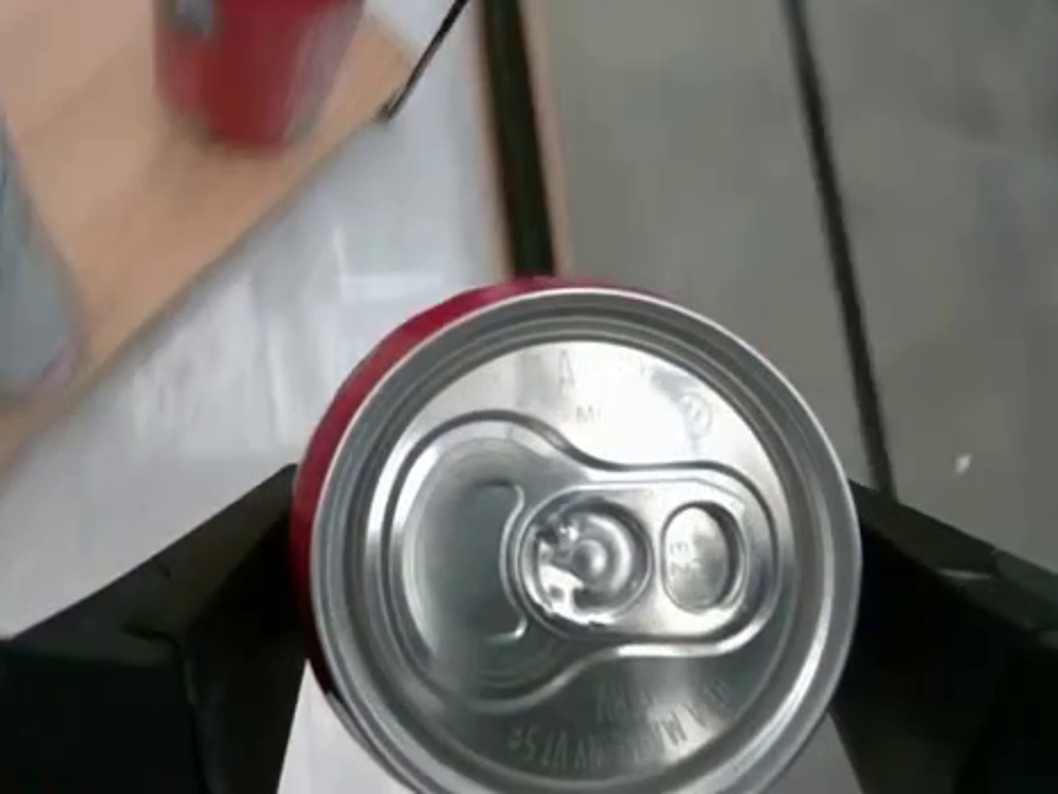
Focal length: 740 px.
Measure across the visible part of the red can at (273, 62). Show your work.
Real size ≈ 6.7 cm
Edges: (157, 62), (341, 62)
Apparent size = 341 − 157 = 184 px
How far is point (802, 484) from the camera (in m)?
0.080
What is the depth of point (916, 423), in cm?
166.2
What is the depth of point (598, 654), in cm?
7.6
